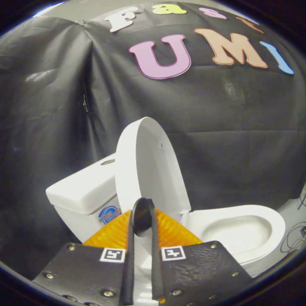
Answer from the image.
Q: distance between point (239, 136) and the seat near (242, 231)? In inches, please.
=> 19.9
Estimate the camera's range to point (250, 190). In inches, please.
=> 25.0
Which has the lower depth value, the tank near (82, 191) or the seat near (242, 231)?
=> tank
